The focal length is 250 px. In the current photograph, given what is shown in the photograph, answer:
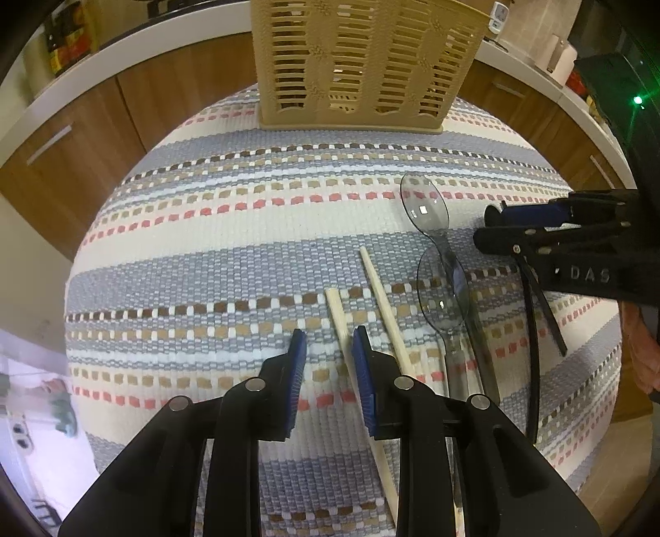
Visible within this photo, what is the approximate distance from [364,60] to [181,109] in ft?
1.047

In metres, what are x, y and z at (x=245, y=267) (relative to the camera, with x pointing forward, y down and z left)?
(0.146, -0.004, 0.050)

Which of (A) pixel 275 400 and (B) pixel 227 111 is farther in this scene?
(B) pixel 227 111

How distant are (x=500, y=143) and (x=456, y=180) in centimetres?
13.7

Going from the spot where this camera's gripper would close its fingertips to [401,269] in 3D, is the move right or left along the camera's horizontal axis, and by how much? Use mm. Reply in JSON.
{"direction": "right", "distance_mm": 45}

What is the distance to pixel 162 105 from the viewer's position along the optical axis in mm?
267

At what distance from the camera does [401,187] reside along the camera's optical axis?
180 millimetres

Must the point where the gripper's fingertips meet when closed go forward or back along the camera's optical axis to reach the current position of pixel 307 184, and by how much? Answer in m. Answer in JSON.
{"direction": "forward", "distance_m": 0.043}

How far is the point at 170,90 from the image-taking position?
0.825 ft

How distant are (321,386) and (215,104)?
292 mm

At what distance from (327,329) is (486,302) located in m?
0.109

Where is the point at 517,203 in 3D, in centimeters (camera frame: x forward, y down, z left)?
(19.2, -6.8, -18.4)

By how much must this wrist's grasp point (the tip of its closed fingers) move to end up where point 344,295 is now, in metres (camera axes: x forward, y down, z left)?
(0.013, -0.022, -0.009)

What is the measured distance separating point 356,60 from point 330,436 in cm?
24.6

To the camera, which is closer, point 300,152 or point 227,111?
point 300,152

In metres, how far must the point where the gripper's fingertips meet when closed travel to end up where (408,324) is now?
0.047

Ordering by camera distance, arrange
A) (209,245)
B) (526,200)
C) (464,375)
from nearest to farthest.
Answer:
(464,375) < (209,245) < (526,200)

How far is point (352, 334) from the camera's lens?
135 mm

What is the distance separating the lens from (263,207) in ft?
0.535

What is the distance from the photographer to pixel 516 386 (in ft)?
0.413

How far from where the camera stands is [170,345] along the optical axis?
4.85 inches

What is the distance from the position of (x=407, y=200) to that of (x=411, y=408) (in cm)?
14.7

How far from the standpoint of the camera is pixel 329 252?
154 millimetres

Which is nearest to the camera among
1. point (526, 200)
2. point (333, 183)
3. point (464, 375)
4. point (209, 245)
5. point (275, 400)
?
point (275, 400)

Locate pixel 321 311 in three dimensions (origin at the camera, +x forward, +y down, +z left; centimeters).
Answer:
(13.9, 2.1, 0.5)

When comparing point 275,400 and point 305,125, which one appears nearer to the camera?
point 275,400

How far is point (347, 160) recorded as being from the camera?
0.187 metres
